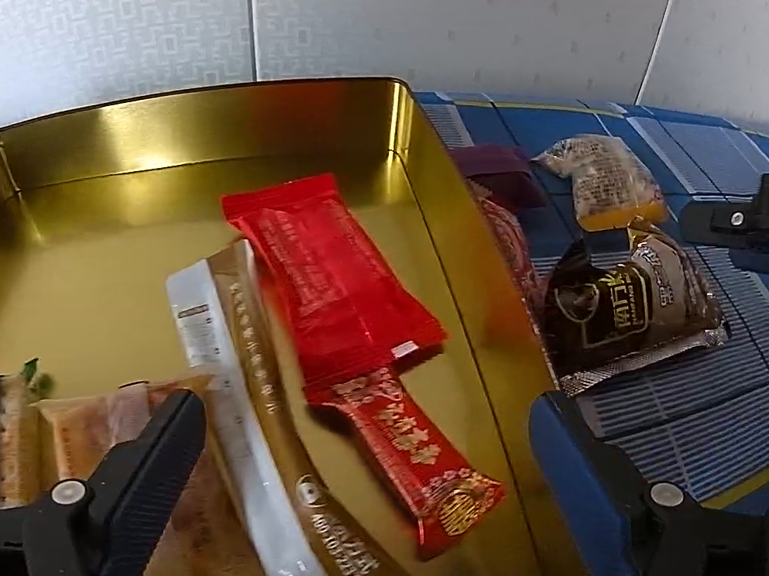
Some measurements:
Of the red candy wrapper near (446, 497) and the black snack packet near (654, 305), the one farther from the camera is the black snack packet.
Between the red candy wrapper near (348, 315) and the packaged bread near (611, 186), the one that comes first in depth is the red candy wrapper.
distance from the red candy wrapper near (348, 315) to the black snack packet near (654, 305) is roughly six inches
